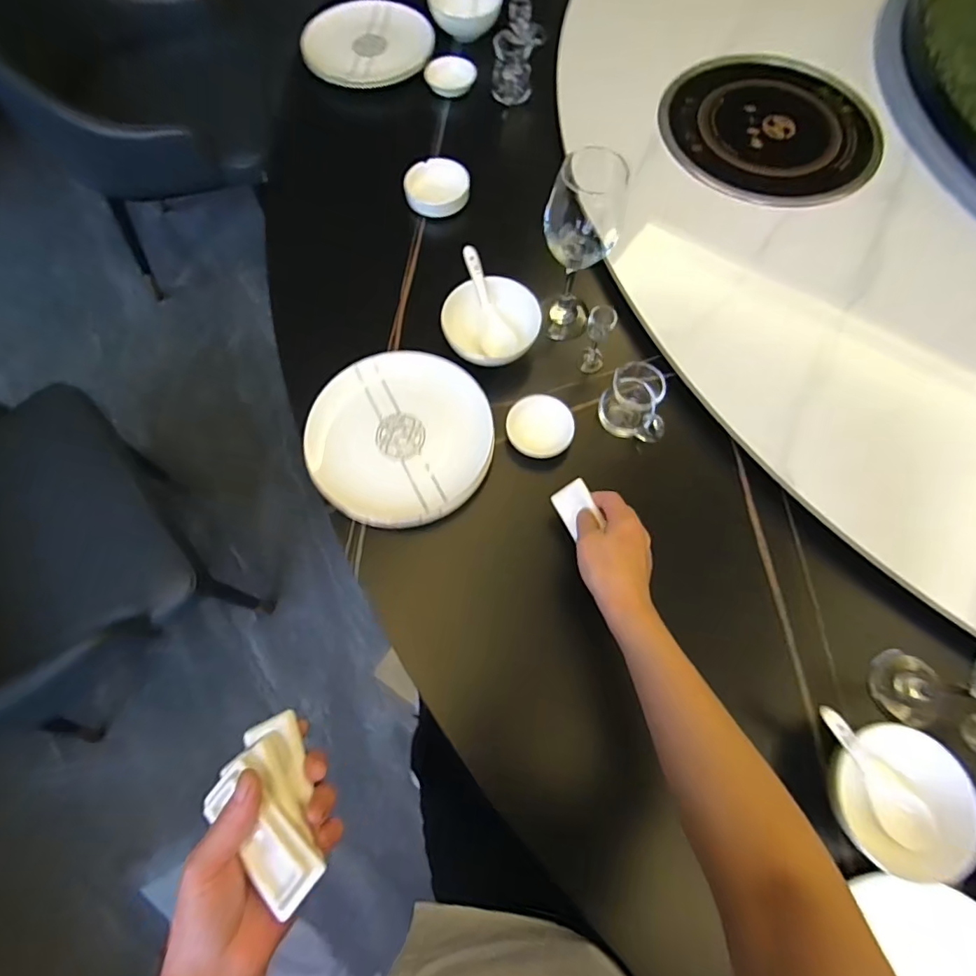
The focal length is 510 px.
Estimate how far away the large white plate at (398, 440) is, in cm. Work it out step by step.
Opposite edges: (303, 440), (494, 440)
Physical size parallel to the image plane ≈ 21.1 cm
Apparent size = 494 - 303 = 191 px
Depth = focal length × physical size / apparent size = 510 × 21.1 / 191 = 56.3 cm
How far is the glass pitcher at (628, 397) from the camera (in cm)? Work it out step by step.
Opposite edges: (641, 361), (641, 441)
Physical size parallel to the image plane ≈ 8.7 cm
Apparent size = 441 - 361 = 80 px
Depth = focal length × physical size / apparent size = 510 × 8.7 / 80 = 55.5 cm
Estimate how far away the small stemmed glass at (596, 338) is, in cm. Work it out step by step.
Opposite edges: (607, 304), (584, 374)
Physical size parallel to the image plane ≈ 8.4 cm
Apparent size = √((607 - 584)² + (374 - 304)²) = 74 px
Depth = focal length × physical size / apparent size = 510 × 8.4 / 74 = 57.9 cm
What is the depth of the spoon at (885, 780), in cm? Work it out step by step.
Opposite edges: (825, 706), (927, 848)
Physical size parallel to the image plane ≈ 14.9 cm
Apparent size = √((927 - 825)² + (848 - 706)²) = 175 px
Depth = focal length × physical size / apparent size = 510 × 14.9 / 175 = 43.4 cm
